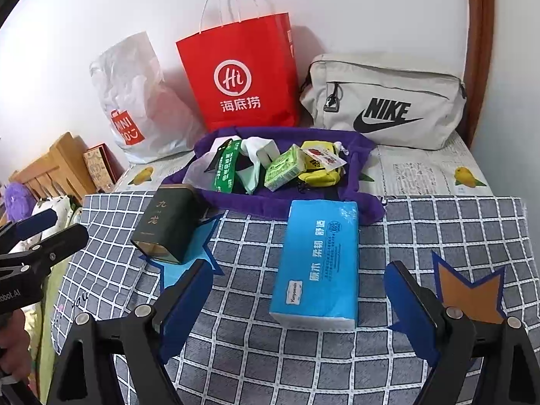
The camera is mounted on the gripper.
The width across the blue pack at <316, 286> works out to 8.5cm.
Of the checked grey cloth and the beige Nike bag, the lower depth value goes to the checked grey cloth.
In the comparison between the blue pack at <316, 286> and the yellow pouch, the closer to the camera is the blue pack.
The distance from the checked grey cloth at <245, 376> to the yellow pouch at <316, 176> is 30.1cm.
